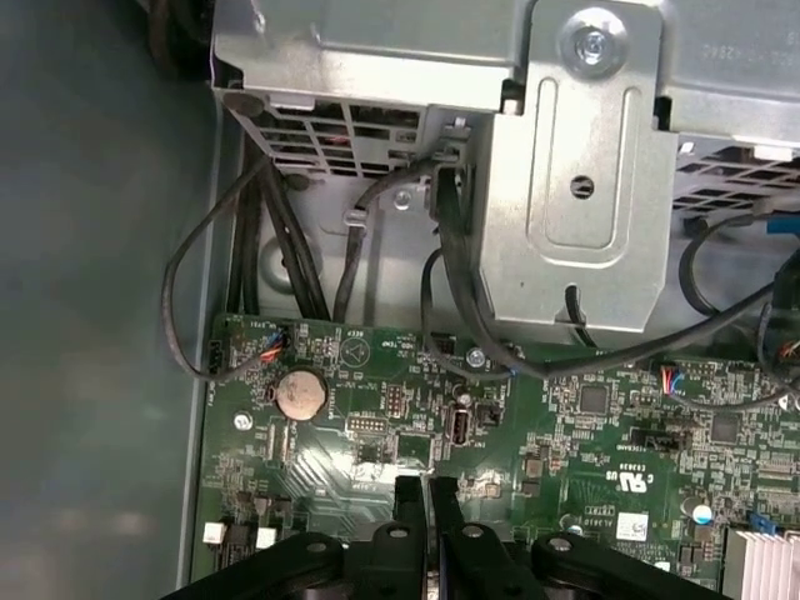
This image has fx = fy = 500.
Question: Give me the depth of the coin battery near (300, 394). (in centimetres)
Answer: Depth: 20.1 cm.

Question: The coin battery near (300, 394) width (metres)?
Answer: roughly 0.022 m

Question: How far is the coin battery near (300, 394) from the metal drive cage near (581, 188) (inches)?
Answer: Around 5.2 in.

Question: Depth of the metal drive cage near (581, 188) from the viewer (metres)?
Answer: 0.127 m, roughly.

